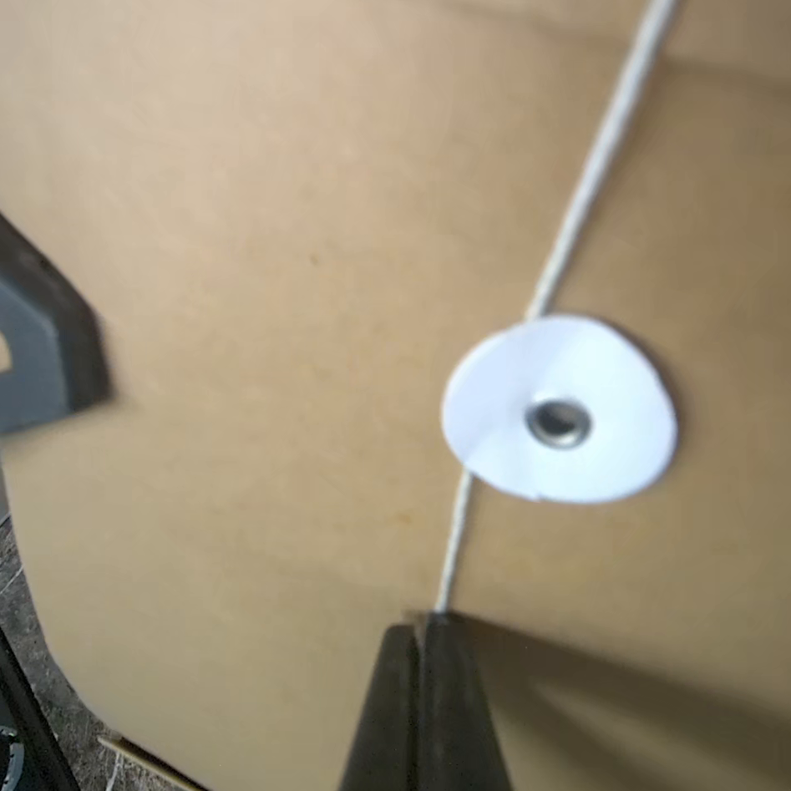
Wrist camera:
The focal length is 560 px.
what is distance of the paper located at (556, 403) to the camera Depth: 65 mm.
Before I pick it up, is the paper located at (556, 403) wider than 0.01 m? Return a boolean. True
